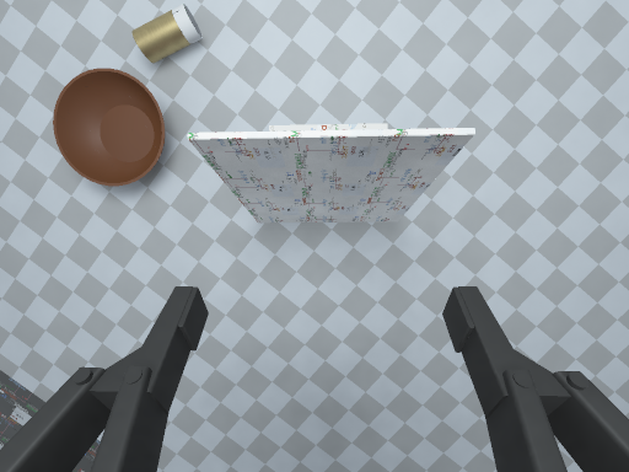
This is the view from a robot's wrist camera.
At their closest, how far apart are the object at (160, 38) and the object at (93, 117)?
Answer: about 1 inch
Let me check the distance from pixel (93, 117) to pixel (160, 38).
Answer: about 5 inches
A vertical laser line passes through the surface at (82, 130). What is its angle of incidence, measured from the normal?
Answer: about 47 degrees
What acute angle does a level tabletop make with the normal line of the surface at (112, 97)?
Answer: about 50 degrees
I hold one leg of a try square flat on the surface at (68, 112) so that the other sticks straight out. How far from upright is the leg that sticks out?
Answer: about 61 degrees
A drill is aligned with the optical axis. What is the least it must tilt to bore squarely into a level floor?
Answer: about 9 degrees
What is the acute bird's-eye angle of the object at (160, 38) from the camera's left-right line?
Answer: about 24 degrees
